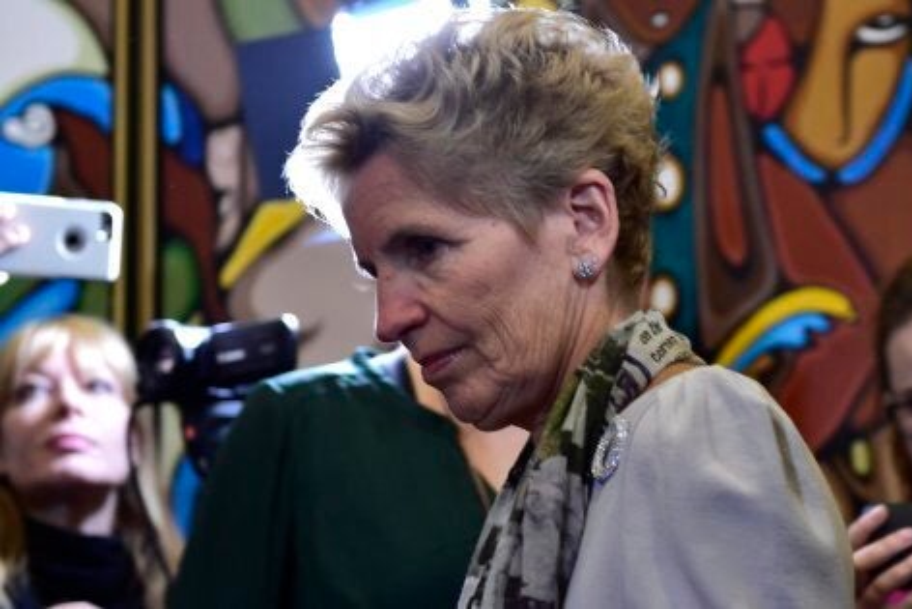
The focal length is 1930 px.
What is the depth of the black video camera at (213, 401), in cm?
241.0
